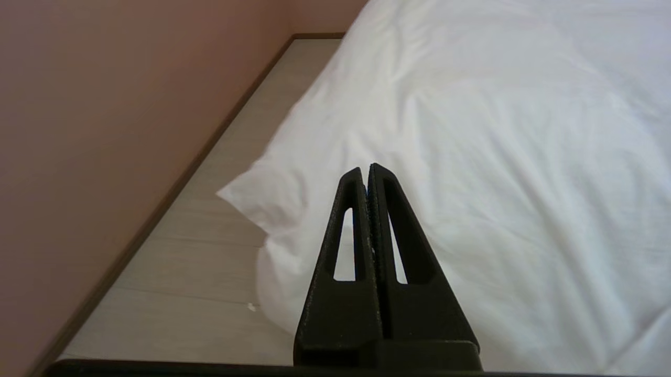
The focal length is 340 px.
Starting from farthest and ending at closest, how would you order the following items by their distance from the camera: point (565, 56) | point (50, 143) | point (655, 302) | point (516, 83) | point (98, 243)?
point (98, 243) → point (50, 143) → point (565, 56) → point (516, 83) → point (655, 302)

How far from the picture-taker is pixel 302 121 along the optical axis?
517 millimetres

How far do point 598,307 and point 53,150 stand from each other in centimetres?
113.4

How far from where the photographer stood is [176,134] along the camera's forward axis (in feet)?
4.269

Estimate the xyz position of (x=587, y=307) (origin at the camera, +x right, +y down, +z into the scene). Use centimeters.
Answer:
(27.3, 12.9, 37.4)

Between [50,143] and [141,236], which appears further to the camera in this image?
[141,236]

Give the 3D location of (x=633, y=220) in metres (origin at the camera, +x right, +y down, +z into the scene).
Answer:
(0.324, 0.033, 0.376)

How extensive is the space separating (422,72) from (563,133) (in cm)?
22.5

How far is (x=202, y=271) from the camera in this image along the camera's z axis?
3.376 feet

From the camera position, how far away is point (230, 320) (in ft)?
2.977

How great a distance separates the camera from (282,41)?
2.294m

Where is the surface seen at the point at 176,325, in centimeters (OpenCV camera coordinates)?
(-43.6, 36.3, 90.9)

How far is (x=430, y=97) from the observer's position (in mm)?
475

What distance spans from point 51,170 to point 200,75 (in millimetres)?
746

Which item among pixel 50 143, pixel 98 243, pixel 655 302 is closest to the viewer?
pixel 655 302

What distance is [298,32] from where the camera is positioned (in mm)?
2578

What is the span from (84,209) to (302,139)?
2.648 ft

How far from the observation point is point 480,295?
0.405m

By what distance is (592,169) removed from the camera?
39.0cm

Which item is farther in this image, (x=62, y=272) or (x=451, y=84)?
(x=62, y=272)

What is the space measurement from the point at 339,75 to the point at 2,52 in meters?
0.757

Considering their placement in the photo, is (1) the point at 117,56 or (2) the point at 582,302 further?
(1) the point at 117,56

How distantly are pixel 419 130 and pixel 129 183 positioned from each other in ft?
3.320
